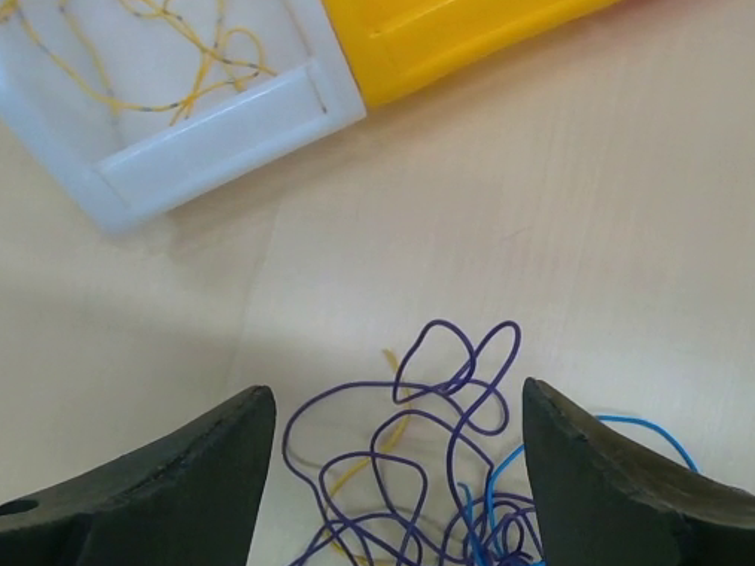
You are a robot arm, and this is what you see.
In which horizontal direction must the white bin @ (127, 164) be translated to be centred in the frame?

right

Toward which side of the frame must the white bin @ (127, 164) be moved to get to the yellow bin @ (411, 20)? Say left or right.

right

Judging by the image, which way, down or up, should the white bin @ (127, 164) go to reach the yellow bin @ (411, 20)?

up

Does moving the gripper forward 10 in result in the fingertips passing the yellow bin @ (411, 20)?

yes

